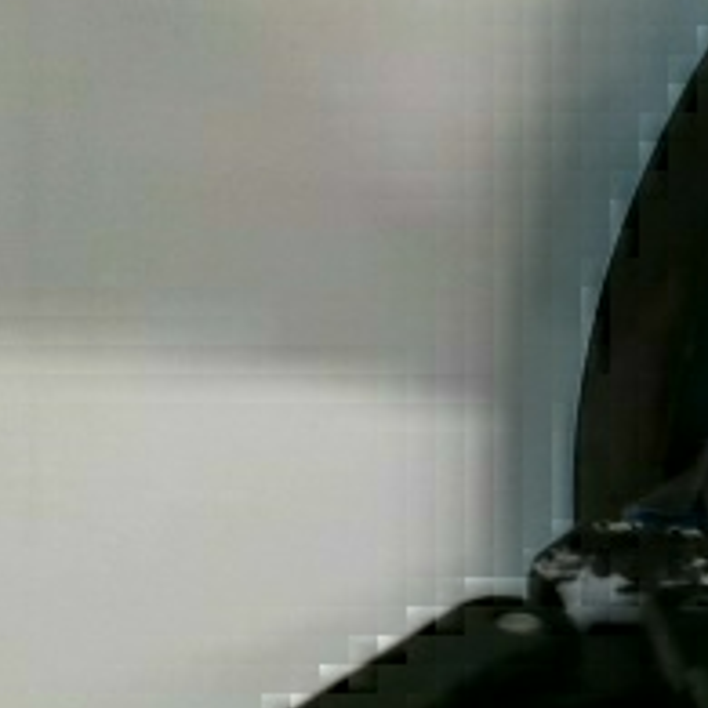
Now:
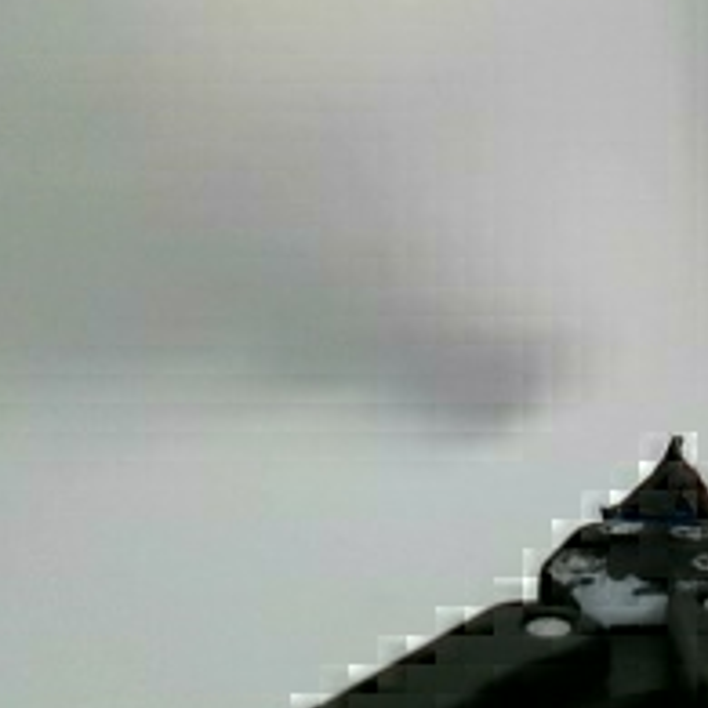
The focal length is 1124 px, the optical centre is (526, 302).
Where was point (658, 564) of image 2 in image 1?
on the gripper
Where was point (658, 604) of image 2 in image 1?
on the gripper
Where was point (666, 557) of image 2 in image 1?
on the gripper
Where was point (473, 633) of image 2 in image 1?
on the gripper
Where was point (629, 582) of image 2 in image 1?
on the gripper
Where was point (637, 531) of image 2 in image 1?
on the gripper
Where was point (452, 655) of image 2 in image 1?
on the gripper
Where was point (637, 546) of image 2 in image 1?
on the gripper
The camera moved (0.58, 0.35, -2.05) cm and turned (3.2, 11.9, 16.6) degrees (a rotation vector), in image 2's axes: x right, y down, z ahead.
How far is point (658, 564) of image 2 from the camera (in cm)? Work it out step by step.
In image 1: it moves with the camera, so can't triangulate
Depth by eye ≈ 12.4 cm
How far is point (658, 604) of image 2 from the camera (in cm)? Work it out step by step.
In image 1: it moves with the camera, so can't triangulate
Depth by eye ≈ 11.3 cm
